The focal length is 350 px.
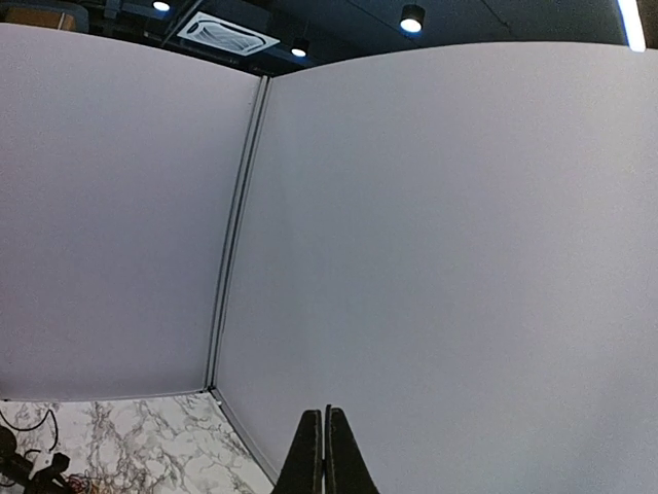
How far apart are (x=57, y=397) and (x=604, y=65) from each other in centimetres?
129.4

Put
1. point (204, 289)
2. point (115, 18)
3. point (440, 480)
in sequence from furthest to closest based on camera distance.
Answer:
point (115, 18) > point (204, 289) > point (440, 480)

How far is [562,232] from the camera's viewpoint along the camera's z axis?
33.4 cm

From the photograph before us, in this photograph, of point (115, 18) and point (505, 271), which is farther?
point (115, 18)

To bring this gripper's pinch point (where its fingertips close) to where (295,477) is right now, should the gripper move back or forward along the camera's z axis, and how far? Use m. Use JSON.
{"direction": "back", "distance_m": 0.032}

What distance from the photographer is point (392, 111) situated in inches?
21.76

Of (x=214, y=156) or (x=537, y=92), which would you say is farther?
(x=214, y=156)

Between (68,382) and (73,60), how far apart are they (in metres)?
0.837

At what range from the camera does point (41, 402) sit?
2.209ft

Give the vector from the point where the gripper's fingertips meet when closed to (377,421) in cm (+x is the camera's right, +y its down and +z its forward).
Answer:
(9.2, 23.5, 43.0)

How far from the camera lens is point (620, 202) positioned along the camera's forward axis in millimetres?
280

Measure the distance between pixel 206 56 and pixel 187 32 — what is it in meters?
0.540

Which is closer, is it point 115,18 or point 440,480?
point 440,480

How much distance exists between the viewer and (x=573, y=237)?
32.5cm

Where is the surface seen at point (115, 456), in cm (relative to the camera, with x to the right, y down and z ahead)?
(-47.4, 49.0, 62.6)

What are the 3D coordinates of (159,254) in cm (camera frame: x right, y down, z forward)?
(-42.4, 2.7, 87.3)

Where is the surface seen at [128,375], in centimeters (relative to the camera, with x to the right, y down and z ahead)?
(-56.0, 37.9, 88.2)

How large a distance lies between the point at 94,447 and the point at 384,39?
4279 mm

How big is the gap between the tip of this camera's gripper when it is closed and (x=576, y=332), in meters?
0.358

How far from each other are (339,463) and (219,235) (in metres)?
0.948

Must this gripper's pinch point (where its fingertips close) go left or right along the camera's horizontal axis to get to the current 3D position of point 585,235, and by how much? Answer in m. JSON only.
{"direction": "right", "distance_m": 0.288}

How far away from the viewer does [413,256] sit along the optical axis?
0.503 meters

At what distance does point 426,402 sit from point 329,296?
0.262 m

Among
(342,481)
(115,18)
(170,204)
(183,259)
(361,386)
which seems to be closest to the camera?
(342,481)

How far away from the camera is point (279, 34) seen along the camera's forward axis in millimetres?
3499

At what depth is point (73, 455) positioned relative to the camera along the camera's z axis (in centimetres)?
56.9

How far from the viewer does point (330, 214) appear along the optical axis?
0.660 m
